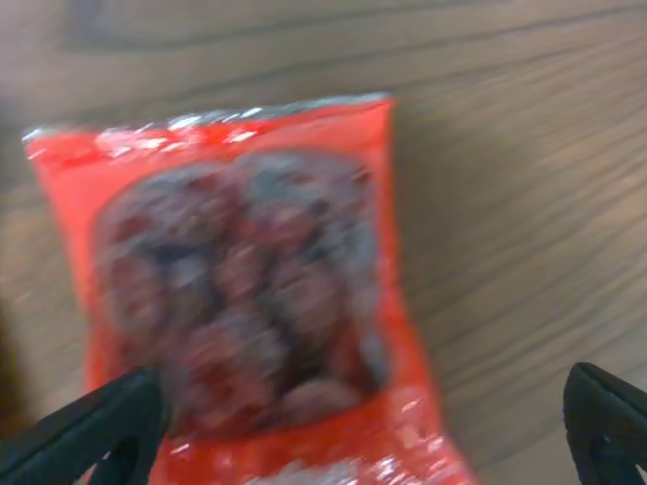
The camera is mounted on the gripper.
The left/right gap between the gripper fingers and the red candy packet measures 38 millimeters to the left.
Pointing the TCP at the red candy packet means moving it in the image up.
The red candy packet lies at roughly 126 millimeters from the camera.
